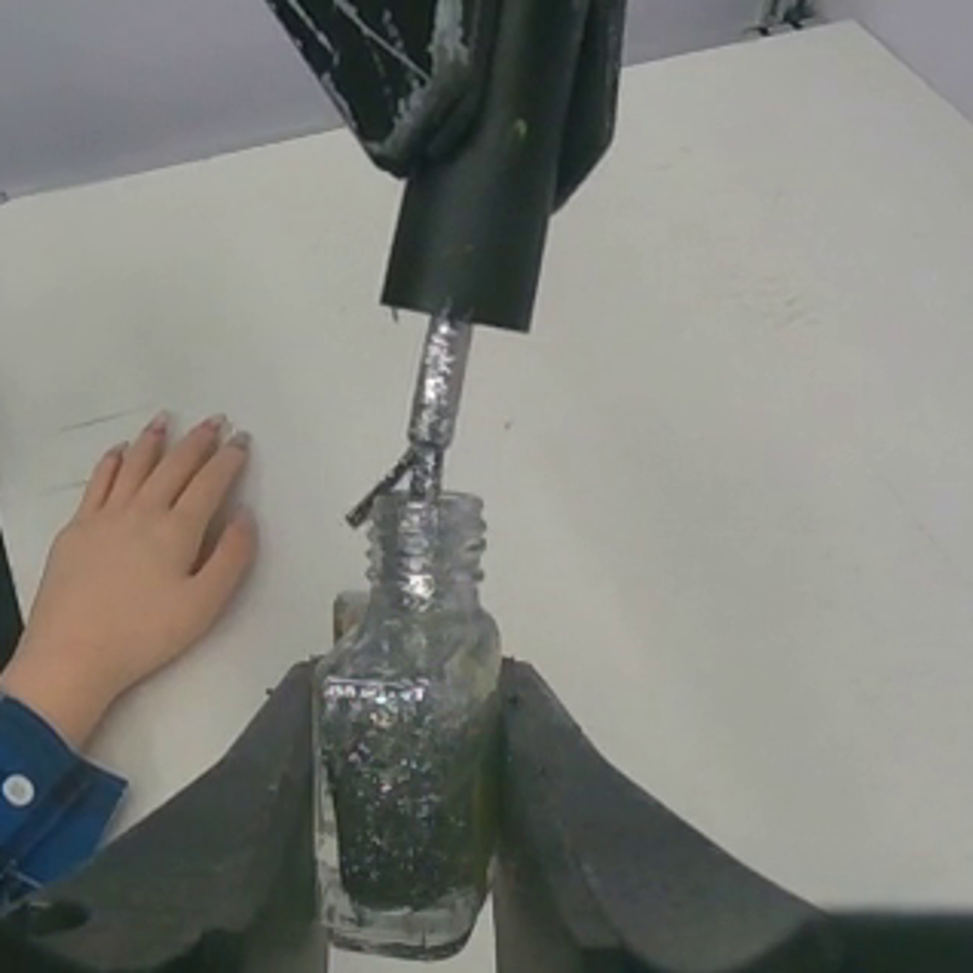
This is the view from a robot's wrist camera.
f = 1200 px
the small bottle longest visible dimension: 4.5 centimeters.
required jaw opening for the small bottle: 1.8 centimeters.
camera-to-blue plaid sleeve distance: 45.3 centimeters.
depth at the small bottle: 11.5 centimeters.
3D distance between the small bottle at (405, 693) and the blue plaid sleeve at (4, 815): 38.4 centimeters.
